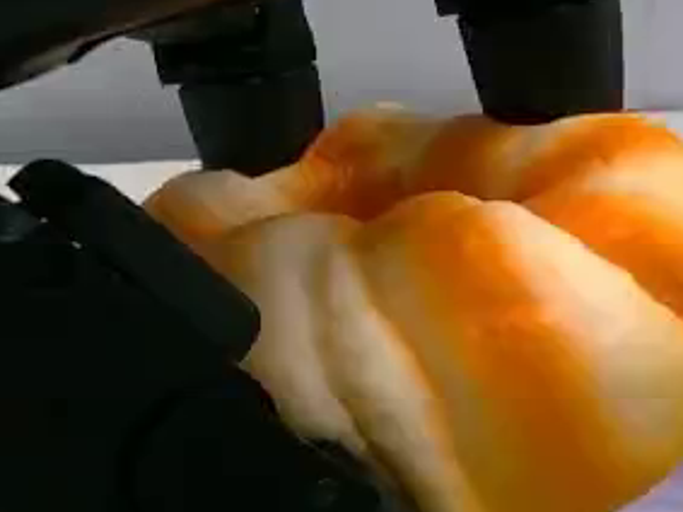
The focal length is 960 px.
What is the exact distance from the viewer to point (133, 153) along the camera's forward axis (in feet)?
1.543

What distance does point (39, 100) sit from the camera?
0.451 meters

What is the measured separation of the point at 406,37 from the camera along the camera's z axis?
466mm

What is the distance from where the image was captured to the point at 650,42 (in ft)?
1.620
